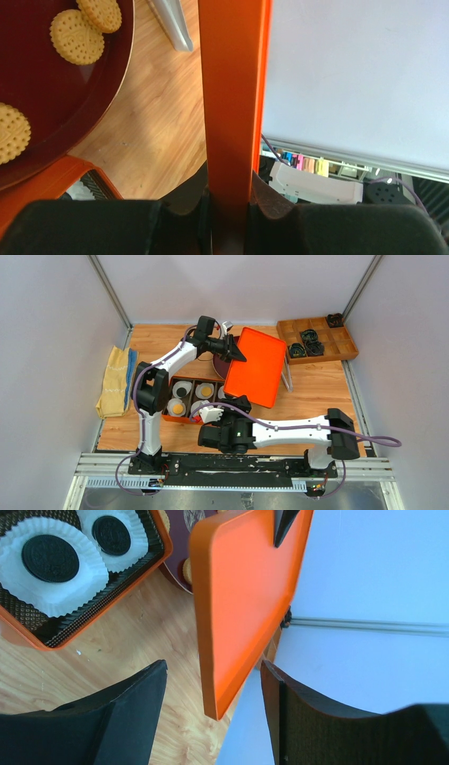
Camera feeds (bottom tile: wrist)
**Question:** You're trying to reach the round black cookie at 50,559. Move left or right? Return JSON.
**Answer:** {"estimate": "left"}

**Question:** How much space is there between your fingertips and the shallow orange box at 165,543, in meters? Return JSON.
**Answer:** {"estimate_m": 0.222}

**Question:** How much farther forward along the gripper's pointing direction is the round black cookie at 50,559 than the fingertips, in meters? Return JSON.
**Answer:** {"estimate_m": 0.117}

